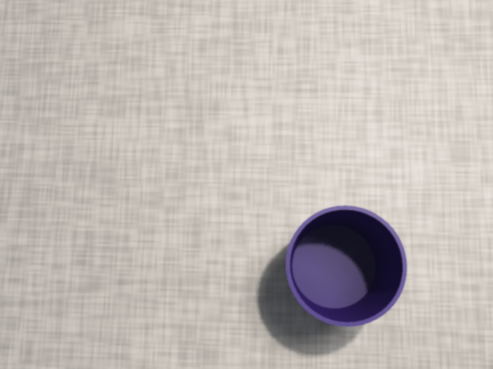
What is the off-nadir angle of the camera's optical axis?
About 10 deg
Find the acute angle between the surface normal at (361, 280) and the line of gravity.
About 0 deg
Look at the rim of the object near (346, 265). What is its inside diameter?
About 3.0 inches
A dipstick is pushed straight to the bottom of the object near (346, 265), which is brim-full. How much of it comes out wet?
About 3.6 inches
